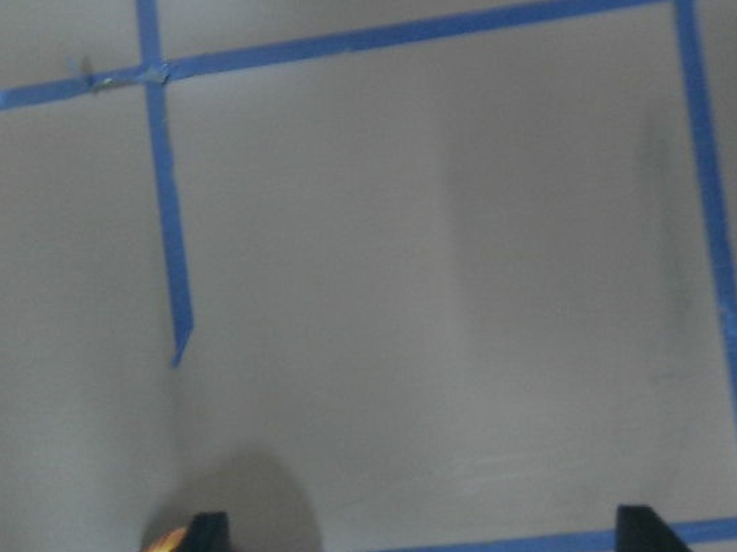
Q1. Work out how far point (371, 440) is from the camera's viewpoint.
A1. Point (371, 440) sits about 0.286 meters away.

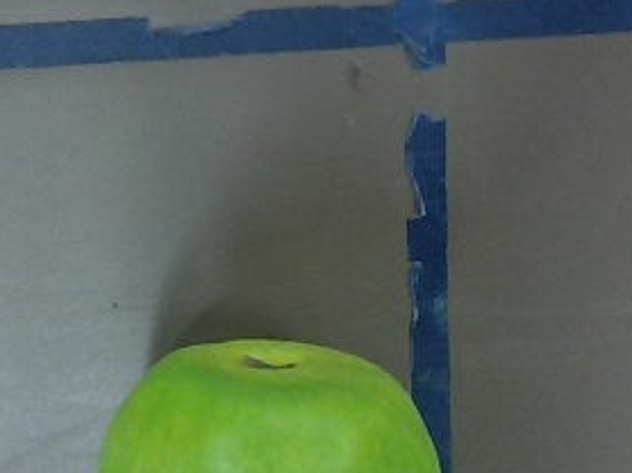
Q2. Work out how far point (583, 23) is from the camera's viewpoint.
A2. Point (583, 23) sits about 0.239 meters away.

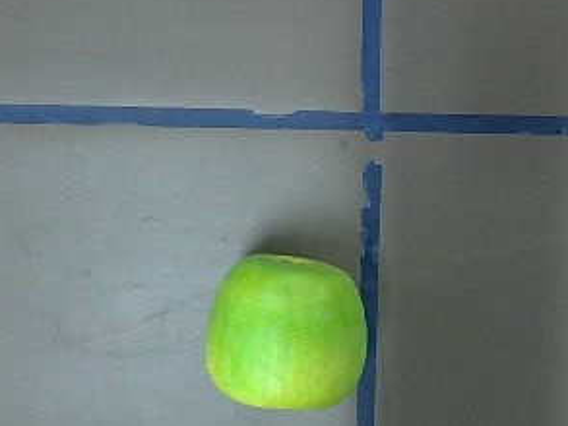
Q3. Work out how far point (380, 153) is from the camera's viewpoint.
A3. Point (380, 153) sits about 0.478 meters away.

